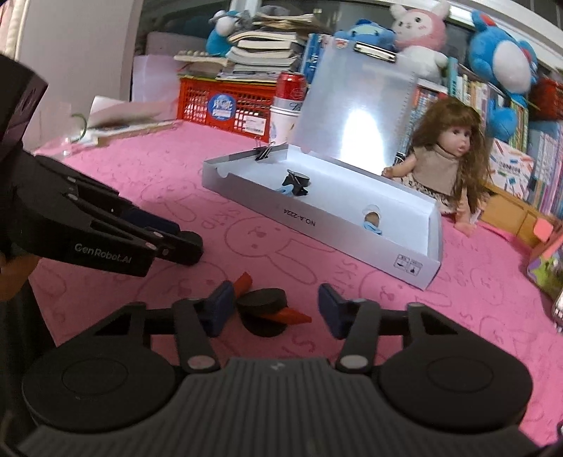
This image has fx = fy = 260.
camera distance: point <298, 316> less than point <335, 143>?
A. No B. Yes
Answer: B. Yes
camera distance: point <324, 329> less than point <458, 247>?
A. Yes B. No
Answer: A. Yes
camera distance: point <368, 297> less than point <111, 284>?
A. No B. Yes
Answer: A. No
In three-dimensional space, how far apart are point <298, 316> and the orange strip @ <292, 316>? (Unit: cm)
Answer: 0.4 centimetres.
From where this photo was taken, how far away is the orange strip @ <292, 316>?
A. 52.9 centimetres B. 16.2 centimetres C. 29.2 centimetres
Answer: B. 16.2 centimetres
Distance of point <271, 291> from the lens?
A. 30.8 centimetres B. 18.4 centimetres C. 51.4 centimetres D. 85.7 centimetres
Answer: B. 18.4 centimetres
